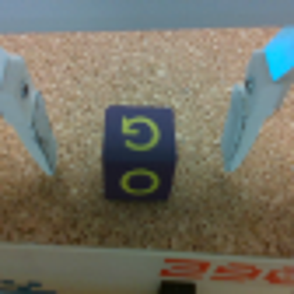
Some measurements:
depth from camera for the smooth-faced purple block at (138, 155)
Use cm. 17.2
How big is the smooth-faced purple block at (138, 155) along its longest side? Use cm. 4.6
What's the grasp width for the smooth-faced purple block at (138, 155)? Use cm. 3.3
